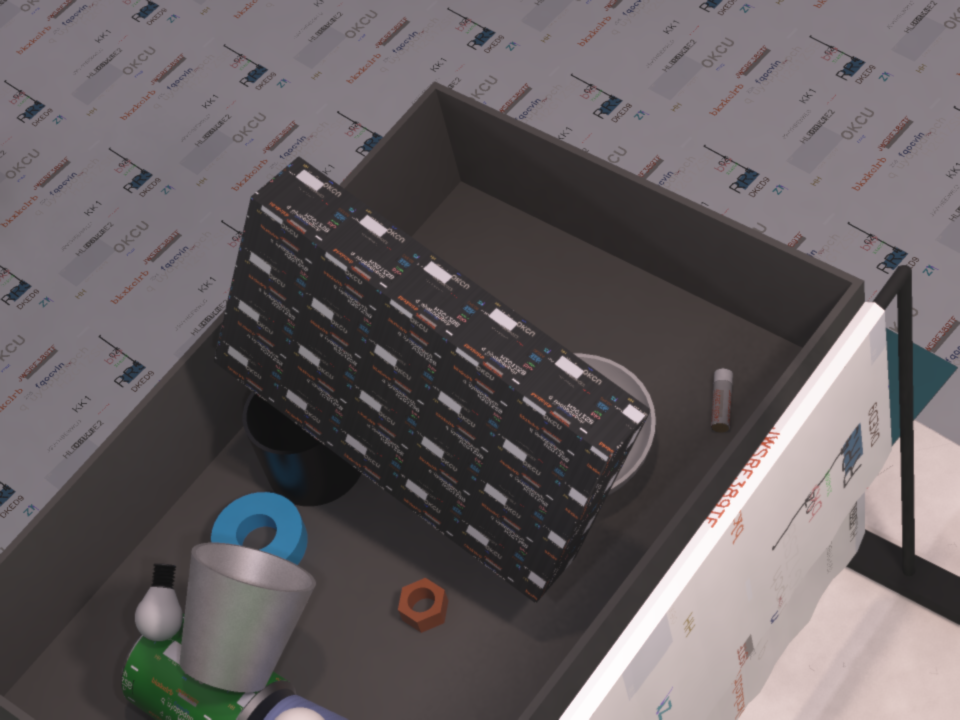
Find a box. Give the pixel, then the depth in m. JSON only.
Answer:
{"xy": [422, 379], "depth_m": 1.446}

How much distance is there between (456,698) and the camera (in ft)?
5.130

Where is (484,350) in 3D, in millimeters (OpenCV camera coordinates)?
(3, -6, 1407)

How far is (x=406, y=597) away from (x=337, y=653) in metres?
0.066

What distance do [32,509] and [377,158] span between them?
3.893 feet

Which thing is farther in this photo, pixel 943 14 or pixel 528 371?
pixel 943 14

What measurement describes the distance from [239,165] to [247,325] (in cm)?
152.6

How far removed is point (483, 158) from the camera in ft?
5.859

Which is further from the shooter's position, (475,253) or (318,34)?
(318,34)

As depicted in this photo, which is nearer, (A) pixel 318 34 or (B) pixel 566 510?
(B) pixel 566 510

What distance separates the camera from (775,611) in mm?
1302

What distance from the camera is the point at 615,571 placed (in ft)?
5.254

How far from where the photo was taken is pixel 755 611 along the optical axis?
4.187 ft

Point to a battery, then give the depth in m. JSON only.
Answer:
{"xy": [721, 400], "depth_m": 1.655}

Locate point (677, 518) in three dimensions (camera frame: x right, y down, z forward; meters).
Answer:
(0.134, 0.108, 1.483)

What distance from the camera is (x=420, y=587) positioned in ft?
5.255

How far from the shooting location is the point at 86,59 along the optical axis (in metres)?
3.198

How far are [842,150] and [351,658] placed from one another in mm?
1474

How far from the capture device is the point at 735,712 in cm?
139.7
